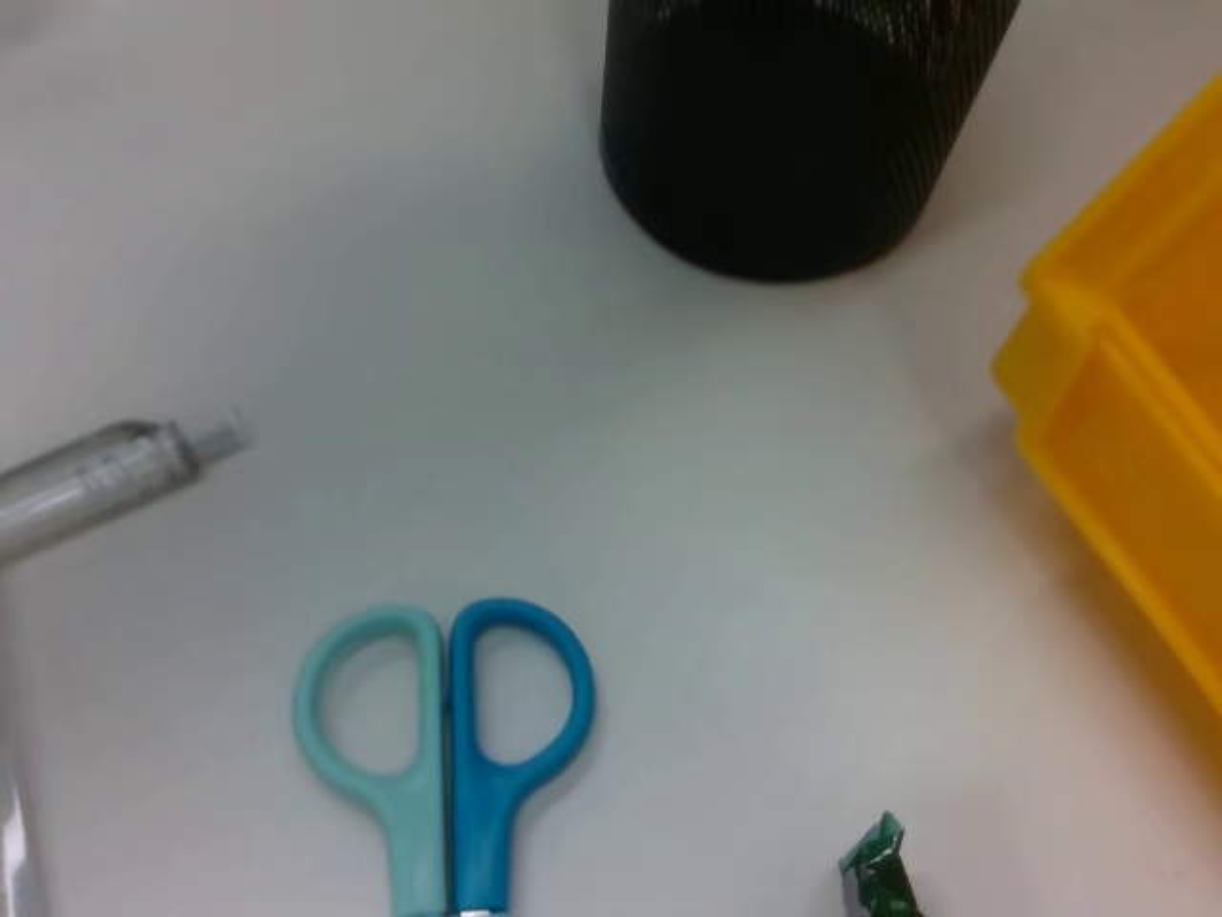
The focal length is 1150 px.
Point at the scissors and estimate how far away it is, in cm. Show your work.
Pixel: (489, 791)
Endpoints: (309, 762), (574, 754)
Size in pixels = sqrt((574 - 309)^2 + (762 - 754)^2) = 265 px
Physical size ≈ 4.6 cm
Depth = focal length * physical size / size in pixels = 1150 * 4.6 / 265 = 20.0 cm
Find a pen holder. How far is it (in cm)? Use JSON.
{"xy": [778, 132], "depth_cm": 22.2}
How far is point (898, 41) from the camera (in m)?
0.205
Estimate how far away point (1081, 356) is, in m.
0.186
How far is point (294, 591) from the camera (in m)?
0.221
